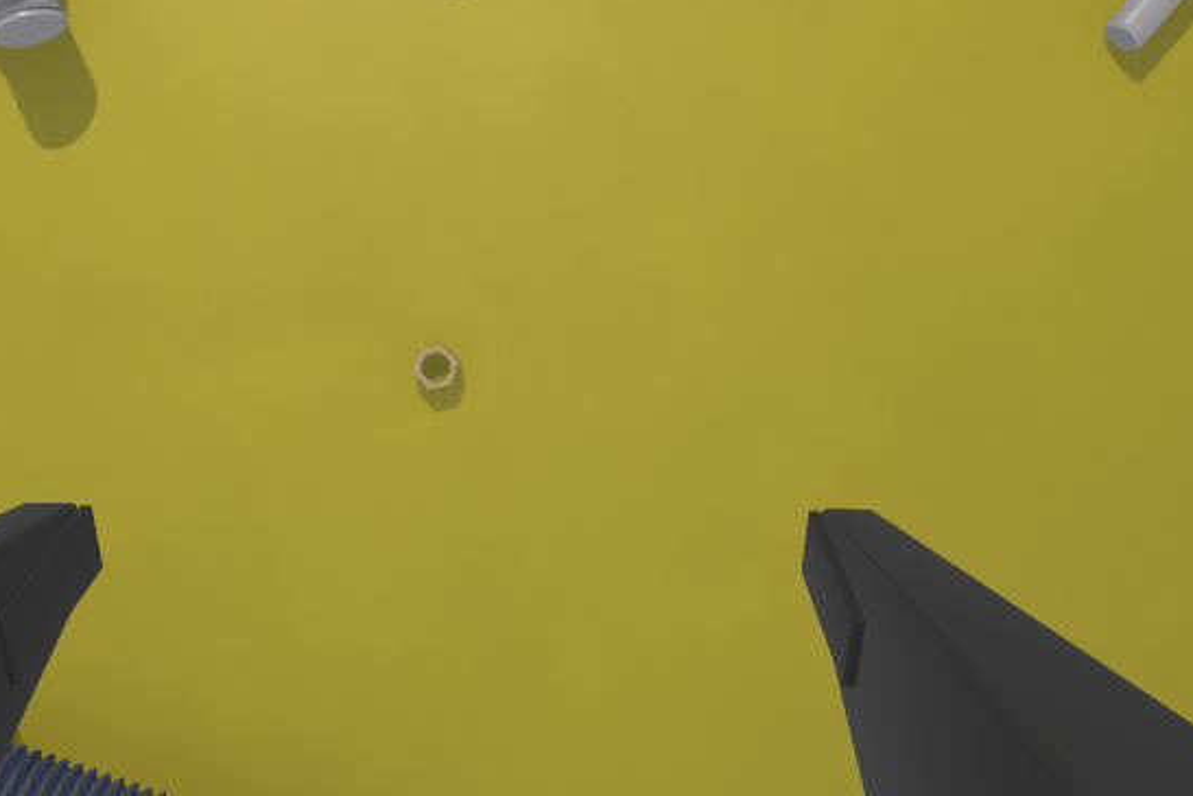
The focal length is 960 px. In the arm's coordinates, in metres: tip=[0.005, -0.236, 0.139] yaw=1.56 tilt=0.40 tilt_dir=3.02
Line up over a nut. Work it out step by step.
Nut: pixel (420, 366)
Where the gripper would land: (489, 401)
Offset right in the image ~ -0.016 m
Offset up in the image ~ 0.009 m
Image right, in the arm's axes = (cos(yaw), sin(yaw)) = (cos(1.56), sin(1.56)) = (0.011, 1.000)
Image up, in the arm's axes = (-sin(yaw), cos(yaw)) = (-1.000, 0.011)
Move = offset right * image right + offset up * image up = -0.016 * (0.011, 1.000) + 0.009 * (-1.000, 0.011) = (-0.009, -0.016) m
Goal = tip + move = (0.005, -0.236) + (-0.009, -0.016) = (-0.004, -0.252) m
Distance to move = sqrt((-0.009)**2 + (-0.016)**2) = 0.018 m
Lined up before moving (within 0.02 m)? 0.018 < 0.02, so yes
